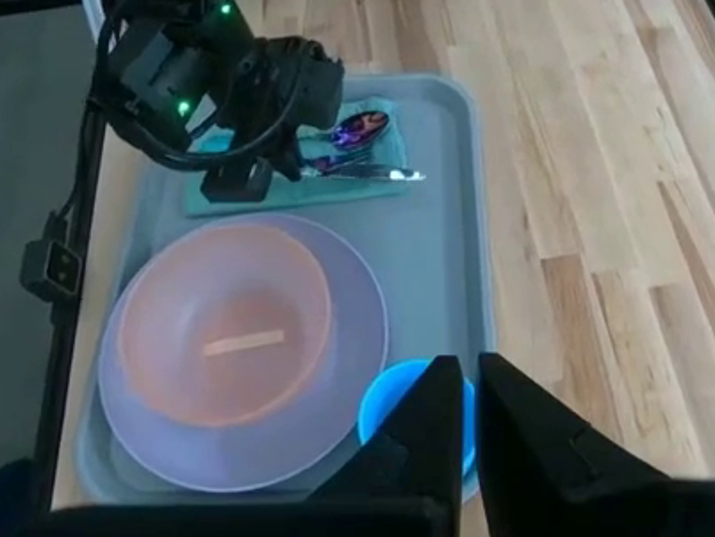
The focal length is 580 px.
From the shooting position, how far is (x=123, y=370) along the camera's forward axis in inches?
18.91

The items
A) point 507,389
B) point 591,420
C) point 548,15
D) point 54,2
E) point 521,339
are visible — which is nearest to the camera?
point 507,389

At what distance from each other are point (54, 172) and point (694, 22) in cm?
180.0

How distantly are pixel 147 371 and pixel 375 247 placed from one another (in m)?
0.231

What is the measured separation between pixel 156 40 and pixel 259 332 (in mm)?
252

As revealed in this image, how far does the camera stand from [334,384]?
48.6 cm

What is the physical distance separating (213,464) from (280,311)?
0.467 ft

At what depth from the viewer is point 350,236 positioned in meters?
0.572

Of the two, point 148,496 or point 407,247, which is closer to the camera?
point 148,496

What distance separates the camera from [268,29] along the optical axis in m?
0.745

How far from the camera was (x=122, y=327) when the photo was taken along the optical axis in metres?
0.499

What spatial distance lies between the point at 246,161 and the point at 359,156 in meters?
0.170

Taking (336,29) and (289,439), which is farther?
(336,29)

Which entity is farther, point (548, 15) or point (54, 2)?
point (54, 2)

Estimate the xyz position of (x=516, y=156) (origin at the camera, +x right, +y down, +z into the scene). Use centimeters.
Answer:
(16.8, -11.9, 59.5)

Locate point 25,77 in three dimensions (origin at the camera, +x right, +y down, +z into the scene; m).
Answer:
(-1.133, -0.654, 2.080)

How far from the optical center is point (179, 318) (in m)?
0.529

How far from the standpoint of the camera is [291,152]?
0.515 metres

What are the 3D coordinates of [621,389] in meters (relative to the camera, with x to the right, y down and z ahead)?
(0.224, 0.103, 0.465)

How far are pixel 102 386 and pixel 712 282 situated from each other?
54.3cm

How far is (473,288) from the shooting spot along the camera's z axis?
52.1 centimetres

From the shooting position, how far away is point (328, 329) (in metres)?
0.501

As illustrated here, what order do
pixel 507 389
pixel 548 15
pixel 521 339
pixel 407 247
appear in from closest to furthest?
pixel 507 389 < pixel 521 339 < pixel 407 247 < pixel 548 15
